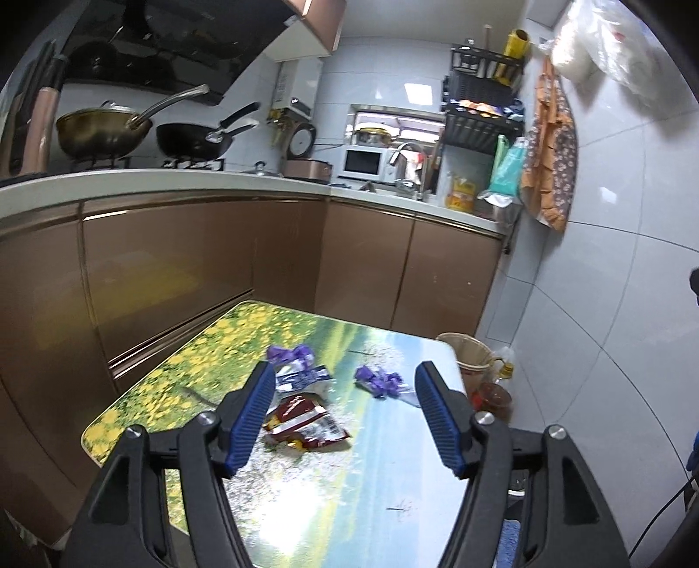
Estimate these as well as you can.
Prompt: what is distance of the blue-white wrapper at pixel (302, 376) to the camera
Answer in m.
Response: Close to 0.411 m.

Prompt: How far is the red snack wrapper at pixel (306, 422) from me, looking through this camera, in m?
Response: Roughly 0.351 m from the viewpoint.

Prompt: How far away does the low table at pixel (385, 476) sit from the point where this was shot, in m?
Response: Depth: 0.298 m.

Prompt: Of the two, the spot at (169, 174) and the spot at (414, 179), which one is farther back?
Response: It would be the spot at (414, 179).

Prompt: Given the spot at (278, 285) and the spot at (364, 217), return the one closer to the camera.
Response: the spot at (278, 285)

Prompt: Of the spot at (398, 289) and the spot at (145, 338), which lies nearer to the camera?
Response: The spot at (145, 338), I think.

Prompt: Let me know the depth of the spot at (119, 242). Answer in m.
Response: Maybe 0.375 m.

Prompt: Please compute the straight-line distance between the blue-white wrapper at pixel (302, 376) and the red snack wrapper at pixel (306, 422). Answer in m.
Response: roughly 0.081 m

